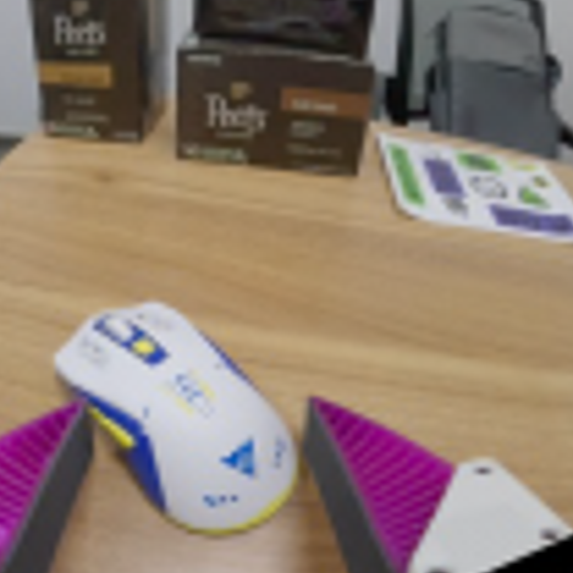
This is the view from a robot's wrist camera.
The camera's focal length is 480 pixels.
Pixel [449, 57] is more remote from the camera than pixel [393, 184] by 55.8 centimetres.
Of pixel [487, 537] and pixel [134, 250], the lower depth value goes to pixel [487, 537].
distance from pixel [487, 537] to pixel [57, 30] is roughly 40.9 centimetres
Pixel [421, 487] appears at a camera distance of 10.8 centimetres.
